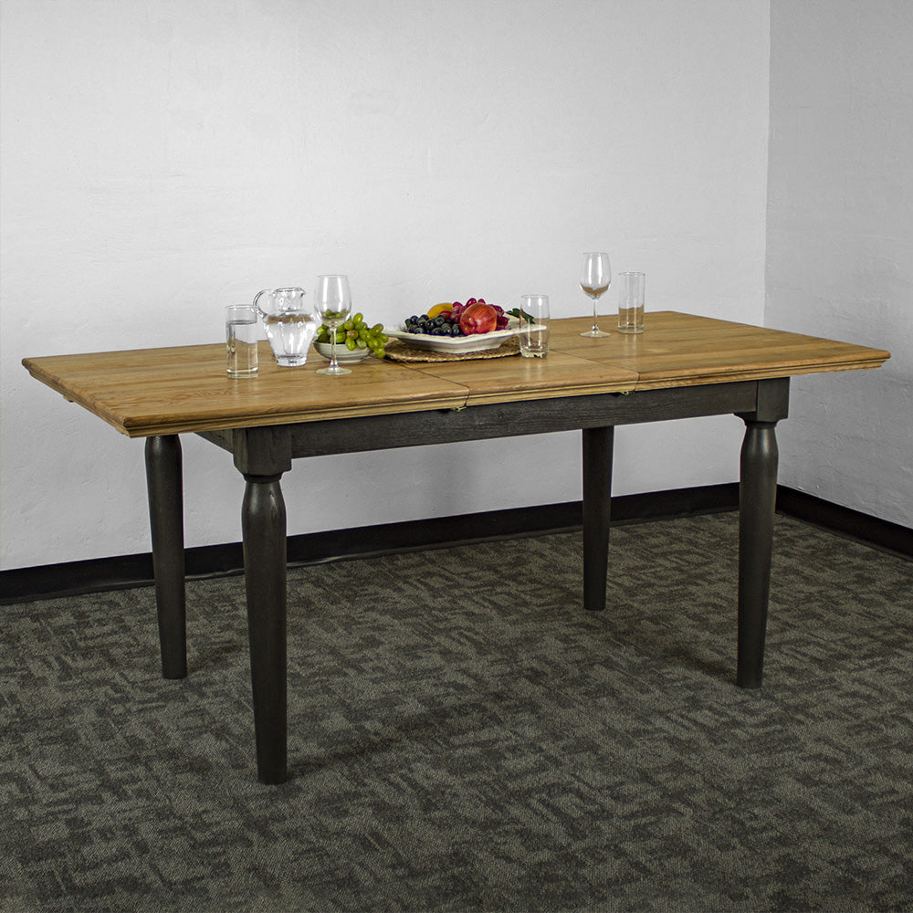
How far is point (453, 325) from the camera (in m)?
2.629
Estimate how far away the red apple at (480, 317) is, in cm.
261.5
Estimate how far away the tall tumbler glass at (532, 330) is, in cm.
261.1
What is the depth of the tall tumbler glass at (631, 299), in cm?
298.0
